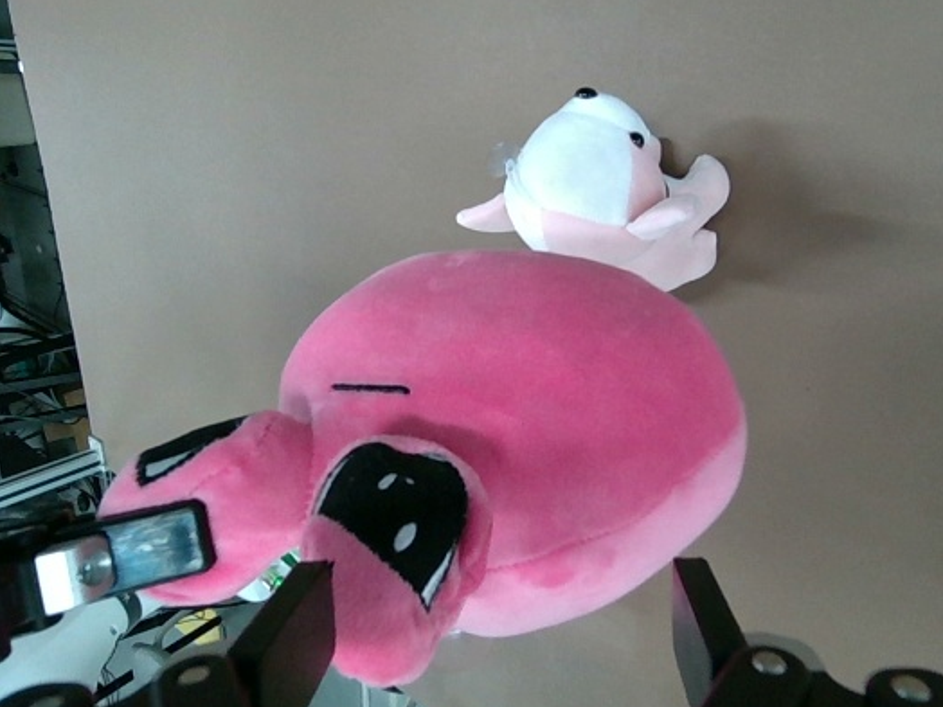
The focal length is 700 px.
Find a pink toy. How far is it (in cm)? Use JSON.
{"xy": [544, 414], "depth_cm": 22.4}
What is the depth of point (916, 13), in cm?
43.5
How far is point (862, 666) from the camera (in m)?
0.564
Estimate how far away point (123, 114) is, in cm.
106.7
